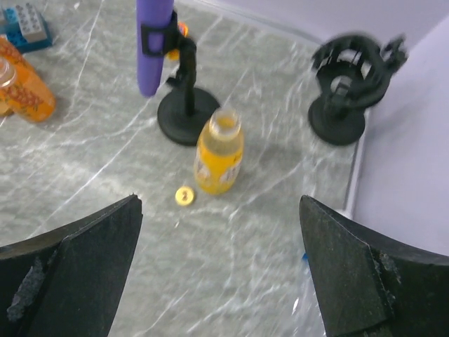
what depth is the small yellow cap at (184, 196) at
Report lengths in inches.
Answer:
~17.6 inches
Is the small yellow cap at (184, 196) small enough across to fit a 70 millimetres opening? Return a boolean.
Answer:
true
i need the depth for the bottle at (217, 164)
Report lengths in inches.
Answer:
~12.7 inches
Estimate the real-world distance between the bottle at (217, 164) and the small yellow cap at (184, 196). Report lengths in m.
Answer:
~0.147 metres
